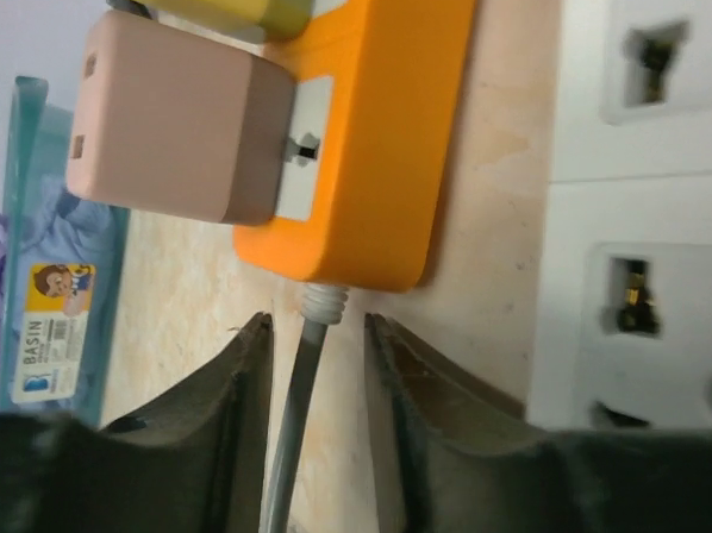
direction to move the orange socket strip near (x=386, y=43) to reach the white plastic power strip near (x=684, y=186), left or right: right
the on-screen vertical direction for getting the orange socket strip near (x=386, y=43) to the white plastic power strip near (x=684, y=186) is down
